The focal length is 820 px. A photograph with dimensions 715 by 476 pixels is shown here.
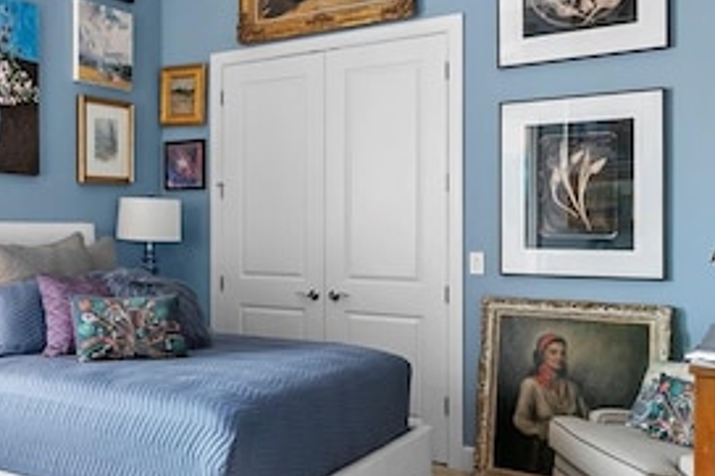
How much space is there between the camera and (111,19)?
4738mm

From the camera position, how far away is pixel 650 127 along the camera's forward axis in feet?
13.0

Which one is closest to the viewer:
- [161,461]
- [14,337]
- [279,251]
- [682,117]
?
[161,461]

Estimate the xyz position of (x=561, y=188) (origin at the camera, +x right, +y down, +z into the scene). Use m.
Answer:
(0.92, -0.23, 4.14)

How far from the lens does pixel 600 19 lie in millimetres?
4078

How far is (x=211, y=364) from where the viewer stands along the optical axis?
293cm

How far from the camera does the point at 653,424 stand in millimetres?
3389

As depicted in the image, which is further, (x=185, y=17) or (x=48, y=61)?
(x=185, y=17)

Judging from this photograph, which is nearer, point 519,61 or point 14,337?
point 14,337

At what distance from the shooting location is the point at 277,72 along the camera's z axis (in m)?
4.79

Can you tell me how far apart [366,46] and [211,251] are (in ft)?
5.01

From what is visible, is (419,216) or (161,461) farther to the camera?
(419,216)

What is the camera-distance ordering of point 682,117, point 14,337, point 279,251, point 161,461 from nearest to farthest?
point 161,461, point 14,337, point 682,117, point 279,251

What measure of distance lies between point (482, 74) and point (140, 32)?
2.13 meters

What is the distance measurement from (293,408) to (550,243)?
1966mm

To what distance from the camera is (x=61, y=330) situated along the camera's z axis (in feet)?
10.3

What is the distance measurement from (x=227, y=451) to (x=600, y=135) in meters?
2.54

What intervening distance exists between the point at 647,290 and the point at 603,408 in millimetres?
570

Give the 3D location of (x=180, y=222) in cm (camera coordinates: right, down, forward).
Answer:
(-108, -9, 480)

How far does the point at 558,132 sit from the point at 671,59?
547mm

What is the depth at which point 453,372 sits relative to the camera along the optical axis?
435 cm

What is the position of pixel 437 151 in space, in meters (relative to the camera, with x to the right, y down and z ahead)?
(0.38, -0.45, 4.40)

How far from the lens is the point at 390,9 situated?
4468mm
